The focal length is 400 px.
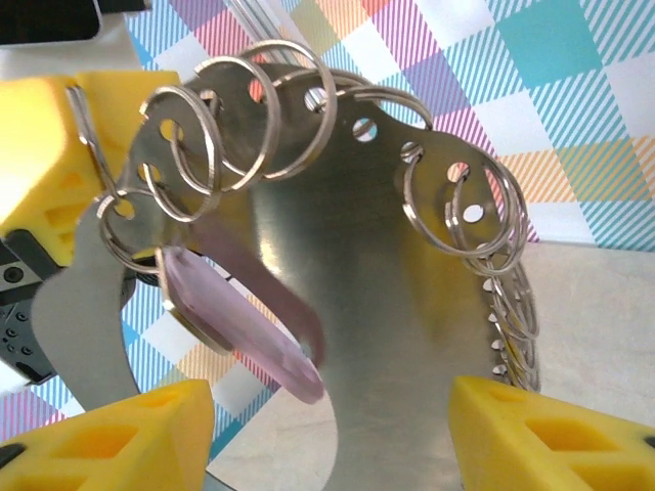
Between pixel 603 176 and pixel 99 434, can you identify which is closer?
pixel 99 434

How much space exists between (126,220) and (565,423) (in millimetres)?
105

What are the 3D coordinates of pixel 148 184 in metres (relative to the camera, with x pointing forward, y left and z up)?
(0.092, 0.040, 0.014)

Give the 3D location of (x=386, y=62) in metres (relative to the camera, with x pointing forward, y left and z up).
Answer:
(0.621, -0.099, 0.286)

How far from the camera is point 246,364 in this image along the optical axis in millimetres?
815

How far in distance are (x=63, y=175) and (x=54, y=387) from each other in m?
0.75

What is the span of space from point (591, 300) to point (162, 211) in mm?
561

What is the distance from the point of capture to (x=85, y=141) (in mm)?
77

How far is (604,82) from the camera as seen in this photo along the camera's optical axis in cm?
41.6

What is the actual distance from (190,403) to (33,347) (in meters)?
0.20

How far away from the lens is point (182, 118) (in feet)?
0.32

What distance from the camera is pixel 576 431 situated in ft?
0.23

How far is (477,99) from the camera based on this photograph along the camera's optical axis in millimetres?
547

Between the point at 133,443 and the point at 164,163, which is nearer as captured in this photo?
the point at 133,443

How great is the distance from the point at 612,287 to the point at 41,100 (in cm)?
60.2

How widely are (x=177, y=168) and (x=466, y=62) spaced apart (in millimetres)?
527

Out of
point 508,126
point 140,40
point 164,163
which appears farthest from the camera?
point 140,40

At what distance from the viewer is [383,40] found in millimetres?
594

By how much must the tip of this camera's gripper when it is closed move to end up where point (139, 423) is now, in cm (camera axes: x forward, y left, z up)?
(-2.2, 3.4, 0.4)

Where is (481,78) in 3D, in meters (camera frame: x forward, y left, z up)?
(0.518, -0.206, 0.219)

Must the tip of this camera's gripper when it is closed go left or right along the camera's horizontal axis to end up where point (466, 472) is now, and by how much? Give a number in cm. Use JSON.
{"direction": "right", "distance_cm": 2.9}

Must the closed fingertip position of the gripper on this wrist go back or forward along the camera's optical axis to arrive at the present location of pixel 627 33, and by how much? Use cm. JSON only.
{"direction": "forward", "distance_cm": 28.0}

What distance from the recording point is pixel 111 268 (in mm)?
118

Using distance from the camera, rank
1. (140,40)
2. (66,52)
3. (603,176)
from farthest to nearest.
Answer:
(140,40), (603,176), (66,52)

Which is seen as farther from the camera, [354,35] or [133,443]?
[354,35]

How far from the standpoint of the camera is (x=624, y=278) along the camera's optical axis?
501 millimetres

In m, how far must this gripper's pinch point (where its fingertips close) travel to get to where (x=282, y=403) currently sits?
0.70
